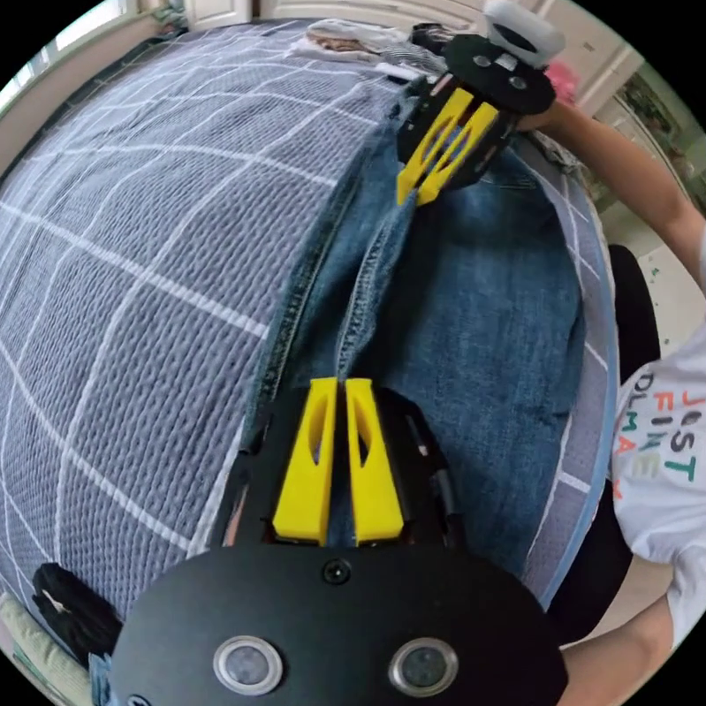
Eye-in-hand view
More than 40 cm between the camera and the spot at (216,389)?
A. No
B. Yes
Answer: A
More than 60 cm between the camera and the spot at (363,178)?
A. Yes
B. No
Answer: B
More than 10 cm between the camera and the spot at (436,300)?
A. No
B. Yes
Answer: B
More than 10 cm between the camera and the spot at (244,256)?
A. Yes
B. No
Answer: A
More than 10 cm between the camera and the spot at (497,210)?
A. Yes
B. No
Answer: A
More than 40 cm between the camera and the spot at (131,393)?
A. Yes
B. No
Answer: B
